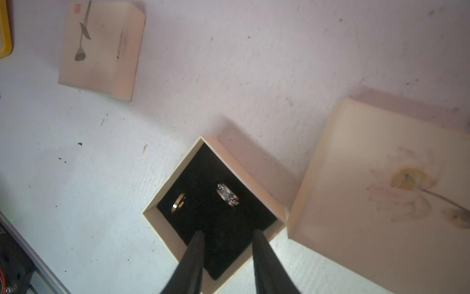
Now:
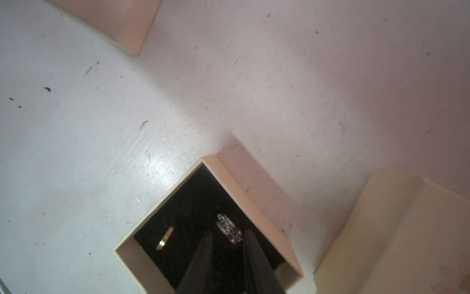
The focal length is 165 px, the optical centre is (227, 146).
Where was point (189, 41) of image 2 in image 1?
[162, 78]
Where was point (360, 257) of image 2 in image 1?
[315, 198]
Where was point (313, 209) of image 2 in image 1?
[286, 175]
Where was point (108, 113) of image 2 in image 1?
[120, 148]
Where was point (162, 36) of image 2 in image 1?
[143, 81]
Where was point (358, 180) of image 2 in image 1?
[316, 140]
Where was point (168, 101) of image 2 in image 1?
[157, 125]
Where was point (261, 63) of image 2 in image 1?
[215, 74]
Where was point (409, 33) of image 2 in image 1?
[321, 10]
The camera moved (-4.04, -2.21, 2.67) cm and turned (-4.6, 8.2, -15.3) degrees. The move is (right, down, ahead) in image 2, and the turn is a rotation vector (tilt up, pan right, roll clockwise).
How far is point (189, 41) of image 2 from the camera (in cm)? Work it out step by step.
Same point in image 1: (162, 78)
Lens distortion: small, but non-square pixels can throw off triangulation
Estimated depth ≈ 13.1 cm
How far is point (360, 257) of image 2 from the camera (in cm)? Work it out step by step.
Same point in image 1: (315, 198)
Lens distortion: small, but non-square pixels can throw off triangulation
Estimated depth ≈ 9.0 cm
